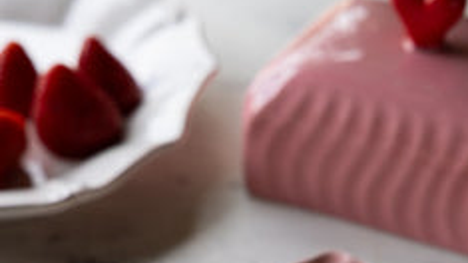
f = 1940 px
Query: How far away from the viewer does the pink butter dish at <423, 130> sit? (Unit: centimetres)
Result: 79.7 cm
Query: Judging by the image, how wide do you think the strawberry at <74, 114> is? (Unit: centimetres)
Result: 3.4 cm
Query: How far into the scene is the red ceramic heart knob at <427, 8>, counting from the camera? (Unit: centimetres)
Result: 80.9 cm
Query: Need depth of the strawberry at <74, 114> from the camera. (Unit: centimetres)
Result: 82.1 cm
